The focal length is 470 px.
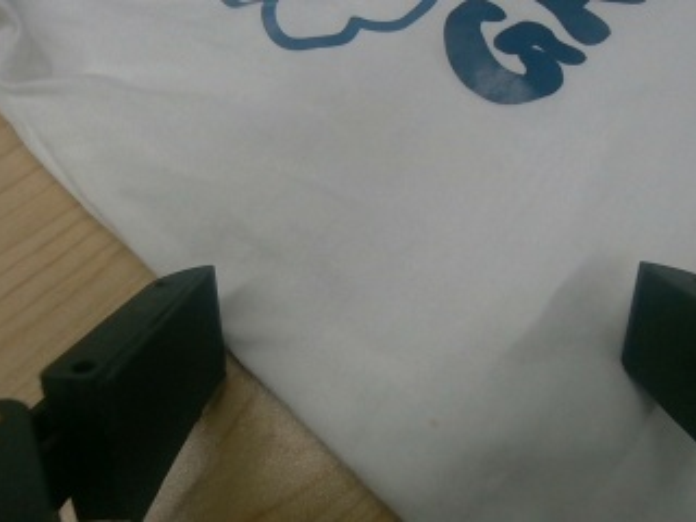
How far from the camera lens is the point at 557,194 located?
0.113 meters

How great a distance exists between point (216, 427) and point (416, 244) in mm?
58

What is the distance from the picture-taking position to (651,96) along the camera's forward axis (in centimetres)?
12.2

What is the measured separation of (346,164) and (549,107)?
57mm

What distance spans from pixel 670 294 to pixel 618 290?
3.0 centimetres

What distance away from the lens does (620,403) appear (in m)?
0.093

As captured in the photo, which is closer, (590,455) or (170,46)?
(590,455)

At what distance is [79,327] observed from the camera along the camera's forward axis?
10.6 centimetres

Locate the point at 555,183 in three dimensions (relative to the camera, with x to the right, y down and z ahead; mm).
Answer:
(51, -19, 114)

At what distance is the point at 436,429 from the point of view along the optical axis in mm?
94

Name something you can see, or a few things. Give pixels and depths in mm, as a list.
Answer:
- cloth (436, 218): 112 mm

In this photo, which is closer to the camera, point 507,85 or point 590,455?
point 590,455

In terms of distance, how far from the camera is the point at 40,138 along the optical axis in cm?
12.7

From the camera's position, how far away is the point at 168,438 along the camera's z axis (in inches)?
2.86

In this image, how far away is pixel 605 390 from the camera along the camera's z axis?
0.310ft

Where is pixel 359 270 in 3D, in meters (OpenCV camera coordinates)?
(0.003, 0.002, 0.108)

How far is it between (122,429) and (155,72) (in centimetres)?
10.6

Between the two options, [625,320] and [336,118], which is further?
[336,118]
